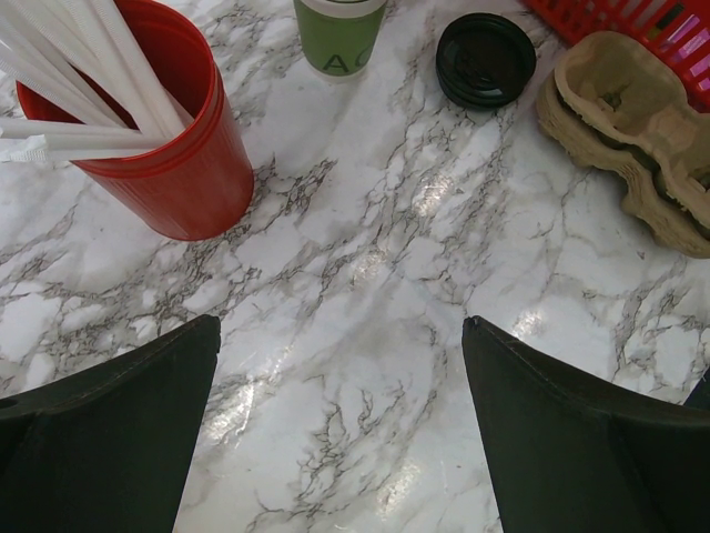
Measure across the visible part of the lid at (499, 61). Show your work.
Real span ≈ 9.4 cm
Endpoints: (436, 61), (536, 61)
Apparent span = 536 - 436 = 100 px
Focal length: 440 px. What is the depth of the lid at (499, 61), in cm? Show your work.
Distance = focal length × real span / apparent span = 440 × 9.4 / 100 = 41.4 cm
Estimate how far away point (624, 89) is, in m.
0.393
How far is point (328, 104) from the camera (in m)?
0.414
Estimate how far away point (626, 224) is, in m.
0.414
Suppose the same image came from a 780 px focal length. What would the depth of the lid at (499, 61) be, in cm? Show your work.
Distance = focal length × real span / apparent span = 780 × 9.4 / 100 = 73.3 cm
